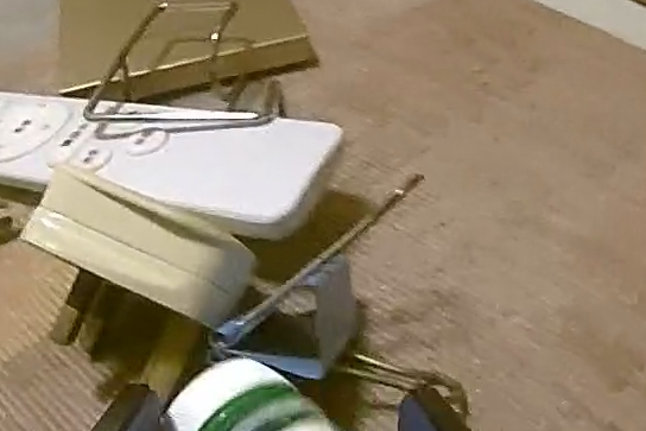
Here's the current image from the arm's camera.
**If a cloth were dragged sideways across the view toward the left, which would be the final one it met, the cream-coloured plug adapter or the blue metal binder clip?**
the cream-coloured plug adapter

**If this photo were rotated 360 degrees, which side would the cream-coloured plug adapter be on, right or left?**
left

